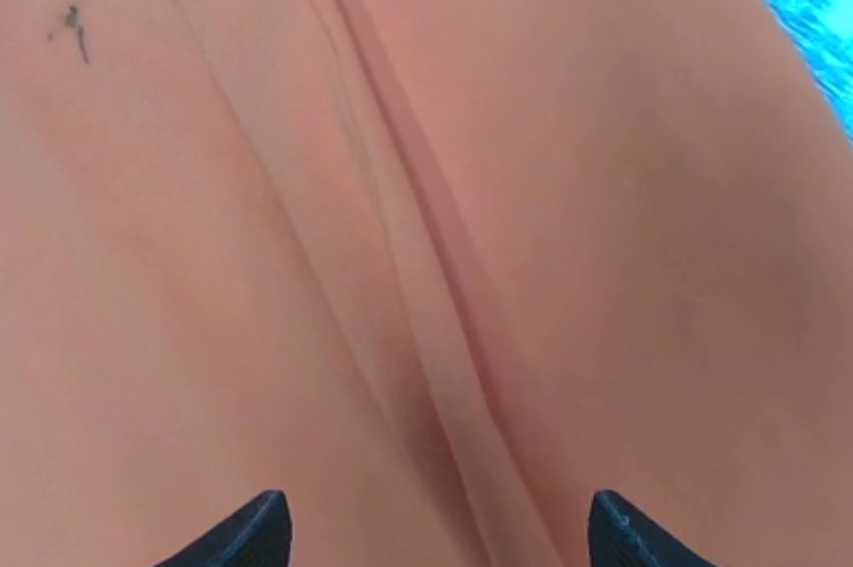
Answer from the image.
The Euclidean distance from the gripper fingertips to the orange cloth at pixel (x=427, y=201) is 0.075 meters.
